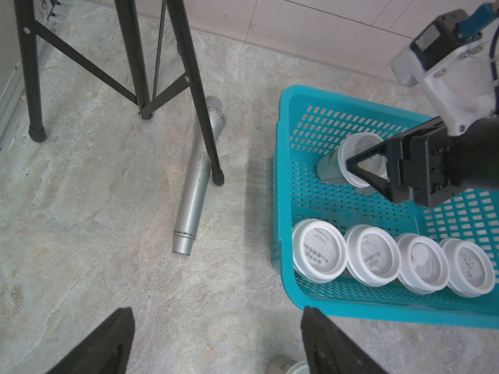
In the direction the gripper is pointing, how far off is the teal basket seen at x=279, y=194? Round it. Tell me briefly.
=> About 0.14 m along the axis.
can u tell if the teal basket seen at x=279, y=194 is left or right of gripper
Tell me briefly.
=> I'd say right.
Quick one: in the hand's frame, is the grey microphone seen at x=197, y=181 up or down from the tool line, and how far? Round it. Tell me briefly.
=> Move the gripper 0.03 m down.
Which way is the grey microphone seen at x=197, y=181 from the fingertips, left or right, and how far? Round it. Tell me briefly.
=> Should be 0.03 m to the left.
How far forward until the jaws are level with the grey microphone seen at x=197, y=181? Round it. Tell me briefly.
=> It's 0.21 m.
